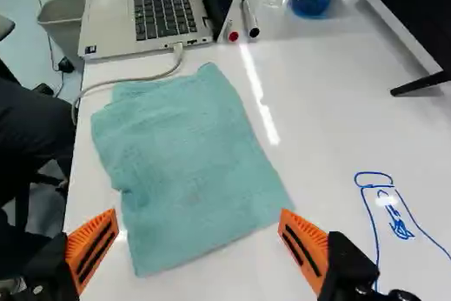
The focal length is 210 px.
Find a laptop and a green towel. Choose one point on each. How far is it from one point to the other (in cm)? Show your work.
Laptop: at (147, 5), depth ≈ 38.6 cm
Green towel: at (193, 175), depth ≈ 22.5 cm
Gap across the image ≈ 32.3 cm
Depth gap = 38.6 − 22.5 = 16.1 cm
Distance = √(gap across the image² + depth gap²) = √(32.3² + 16.1²) = 36.1 cm
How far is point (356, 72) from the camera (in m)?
0.311
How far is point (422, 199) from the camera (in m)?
0.226
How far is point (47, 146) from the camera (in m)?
0.522
